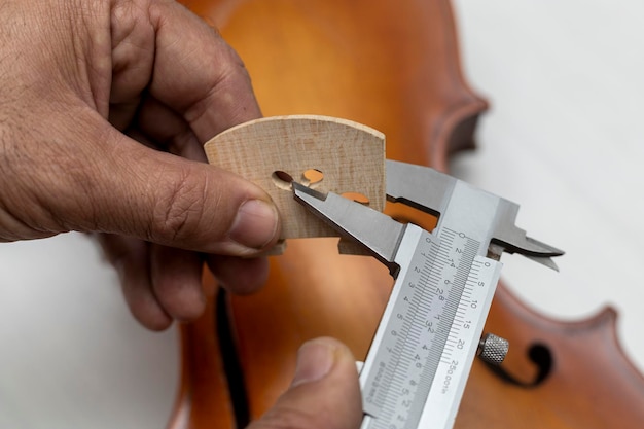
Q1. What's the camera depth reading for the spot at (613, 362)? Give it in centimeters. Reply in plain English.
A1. The spot at (613, 362) appears at a camera distance of 34 centimetres.

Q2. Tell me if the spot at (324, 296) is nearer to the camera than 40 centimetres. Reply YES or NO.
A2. YES

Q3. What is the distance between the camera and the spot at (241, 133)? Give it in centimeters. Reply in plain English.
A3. The depth at the spot at (241, 133) is 26 centimetres.

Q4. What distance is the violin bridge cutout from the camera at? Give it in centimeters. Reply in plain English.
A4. The violin bridge cutout has a depth from the camera of 27 centimetres.

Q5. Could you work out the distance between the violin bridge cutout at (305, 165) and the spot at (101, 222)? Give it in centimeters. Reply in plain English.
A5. From the violin bridge cutout at (305, 165) to the spot at (101, 222) it is 6 centimetres.

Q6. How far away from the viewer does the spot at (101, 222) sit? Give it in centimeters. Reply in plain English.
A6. The photo places the spot at (101, 222) at a depth of 26 centimetres.

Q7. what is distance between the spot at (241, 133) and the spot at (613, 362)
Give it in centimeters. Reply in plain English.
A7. The vector from the spot at (241, 133) to the spot at (613, 362) has a length of 16 centimetres.

